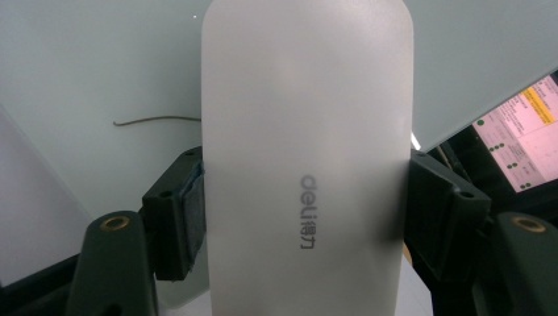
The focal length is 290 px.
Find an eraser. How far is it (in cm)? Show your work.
Location: (305, 99)
Edges: (204, 158), (409, 158)
Apparent size = 409 - 204 = 205 px
Real size ≈ 6.3 cm
Distance = focal length × real size / apparent size = 290 × 6.3 / 205 = 8.9 cm
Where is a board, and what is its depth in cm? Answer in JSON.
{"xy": [99, 65], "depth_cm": 11.6}
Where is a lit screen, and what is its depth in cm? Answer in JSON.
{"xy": [520, 138], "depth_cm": 128.8}
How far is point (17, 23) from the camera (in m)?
0.11
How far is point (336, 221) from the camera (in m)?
0.09
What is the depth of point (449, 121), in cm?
10.8
